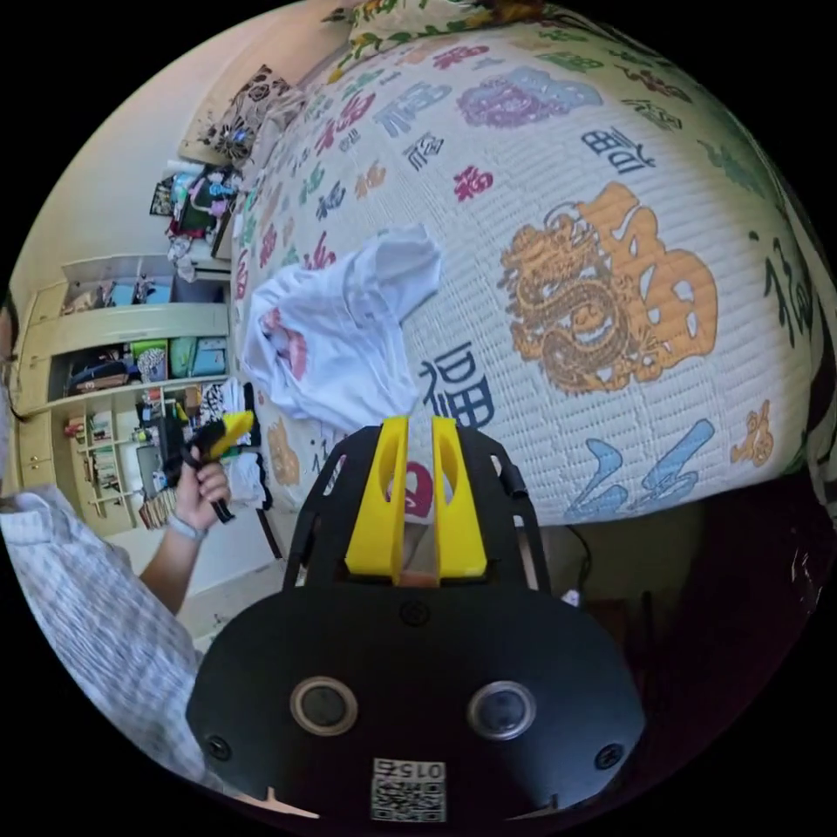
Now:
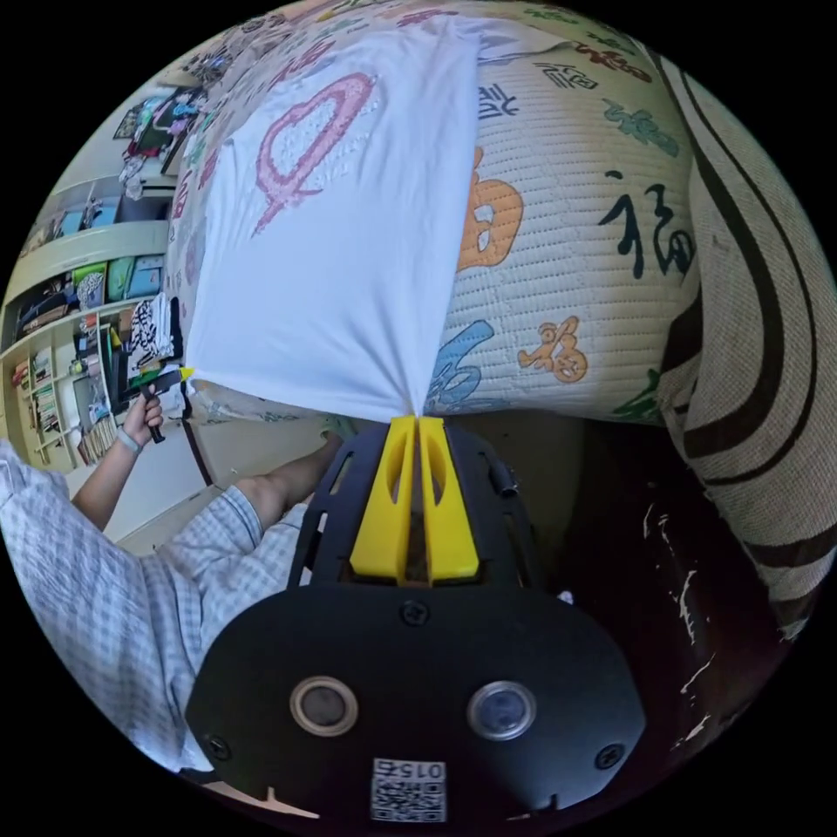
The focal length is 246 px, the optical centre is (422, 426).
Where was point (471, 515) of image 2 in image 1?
on the gripper
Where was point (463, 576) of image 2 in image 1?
on the gripper
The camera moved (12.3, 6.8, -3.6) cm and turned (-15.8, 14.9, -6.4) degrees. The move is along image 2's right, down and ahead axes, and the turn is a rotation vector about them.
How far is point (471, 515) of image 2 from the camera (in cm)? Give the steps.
In image 1: it moves with the camera, so can't triangulate
Estimated depth ≈ 7.3 cm
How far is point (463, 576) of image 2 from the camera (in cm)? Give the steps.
In image 1: it moves with the camera, so can't triangulate
Estimated depth ≈ 5.9 cm
